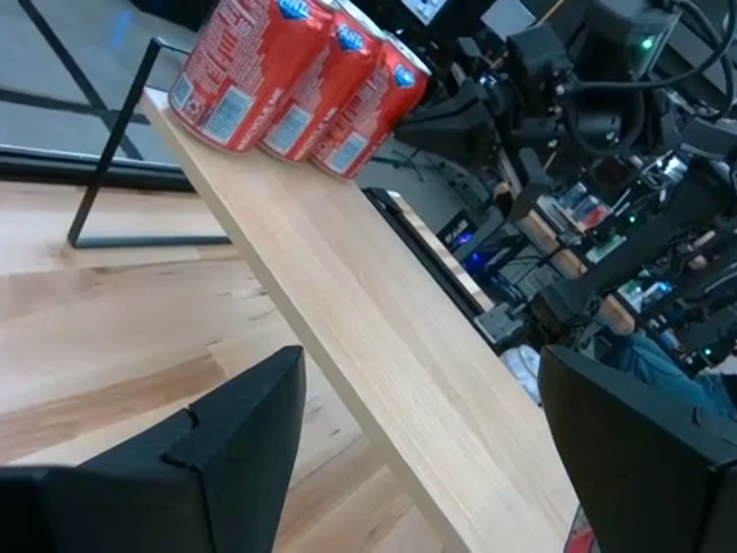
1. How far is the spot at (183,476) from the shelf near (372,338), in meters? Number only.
0.249
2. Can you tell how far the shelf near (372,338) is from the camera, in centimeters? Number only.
30.3
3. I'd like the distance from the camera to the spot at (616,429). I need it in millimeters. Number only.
77
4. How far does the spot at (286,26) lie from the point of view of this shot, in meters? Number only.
0.286
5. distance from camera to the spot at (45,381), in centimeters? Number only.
30.3
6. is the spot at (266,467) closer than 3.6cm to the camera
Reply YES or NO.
NO
